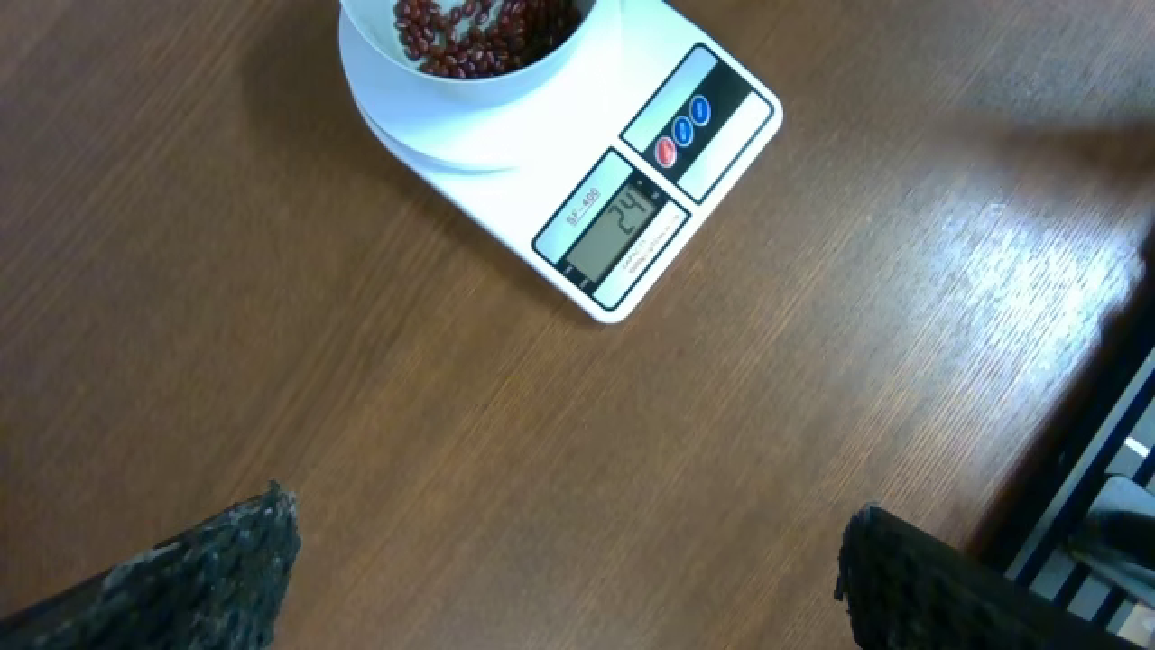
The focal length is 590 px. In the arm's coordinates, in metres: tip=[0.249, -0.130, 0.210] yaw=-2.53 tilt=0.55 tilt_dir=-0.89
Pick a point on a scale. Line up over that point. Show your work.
Scale: pixel (632, 208)
Going straight down, the gripper lands at: (593, 428)
Gap right in the picture: about 0.020 m
Gap up in the picture: about 0.114 m
Picture right, in the arm's axes = (cos(yaw), sin(yaw)) = (cos(-2.53), sin(-2.53)) = (-0.819, -0.574)
Picture up, in the arm's axes = (-sin(yaw), cos(yaw)) = (0.574, -0.819)
Move = gap right * picture right + gap up * picture up = 0.020 * (-0.819, -0.574) + 0.114 * (0.574, -0.819) = (0.049, -0.105) m
New position = tip + move = (0.249, -0.130) + (0.049, -0.105) = (0.298, -0.235) m
Length of the move = sqrt(0.049^2 + (-0.105)^2) = 0.116 m
Lined up to begin with (within 0.02 m)? 0.116 >= 0.02, so no
